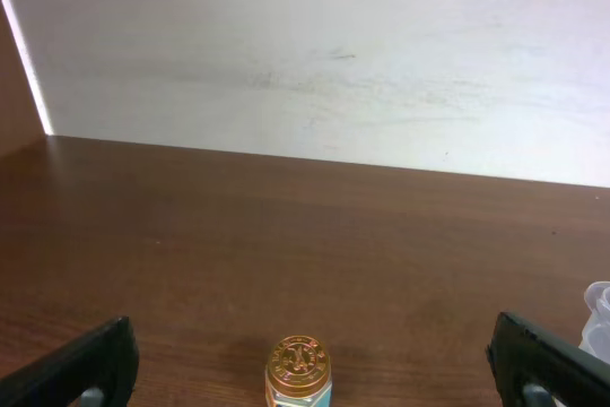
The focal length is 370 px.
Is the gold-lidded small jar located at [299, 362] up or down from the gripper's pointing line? Down.
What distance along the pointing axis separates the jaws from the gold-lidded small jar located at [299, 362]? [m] 0.089m.
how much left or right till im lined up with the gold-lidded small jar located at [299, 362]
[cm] 1.1cm to the left.
